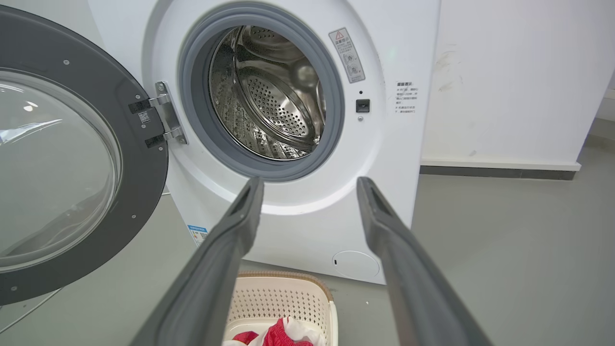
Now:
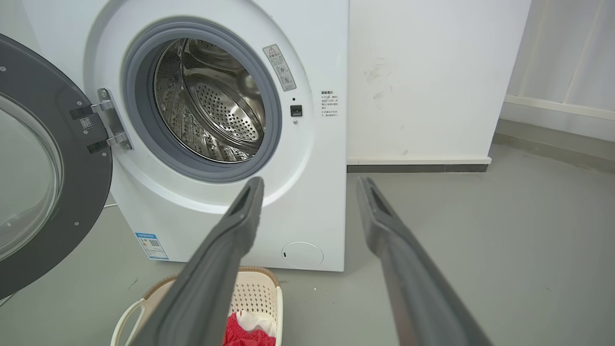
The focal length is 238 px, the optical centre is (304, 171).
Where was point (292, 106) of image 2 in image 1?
[358, 101]
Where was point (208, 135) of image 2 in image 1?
[258, 130]
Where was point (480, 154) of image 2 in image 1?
[567, 159]
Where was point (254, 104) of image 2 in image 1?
[306, 97]
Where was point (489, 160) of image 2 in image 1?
[578, 167]
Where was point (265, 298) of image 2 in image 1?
[314, 308]
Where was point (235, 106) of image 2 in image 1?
[286, 100]
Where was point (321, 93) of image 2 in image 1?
[397, 85]
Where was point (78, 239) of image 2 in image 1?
[134, 231]
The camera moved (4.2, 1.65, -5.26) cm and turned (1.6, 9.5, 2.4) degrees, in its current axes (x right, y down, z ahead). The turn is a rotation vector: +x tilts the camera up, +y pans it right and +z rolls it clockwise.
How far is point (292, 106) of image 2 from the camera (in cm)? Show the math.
Same point in image 1: (358, 101)
Lens distortion: small
Without the rotation = (358, 101) rotated by (-1.6, -9.5, -2.4) degrees = (315, 108)
Shift in x = 315 - 292 = 23 px
Pixels from centre = 315 - 304 = 11 px
Depth = (focal length × move right - pixels from centre × move ahead) / shift = (238 × 4.2 - 11 × (-5.26)) / 23 = (999.6 - (-57.86)) / 23 = 1057.46 / 23 = 46.0 cm
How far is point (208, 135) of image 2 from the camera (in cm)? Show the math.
Same point in image 1: (258, 130)
Lens distortion: small
Without the rotation = (258, 130) rotated by (-1.6, -9.5, -2.4) degrees = (214, 138)
Shift in x = 214 - 208 = 6 px, too small to triangulate
Estimated depth ≈ 88.8 cm
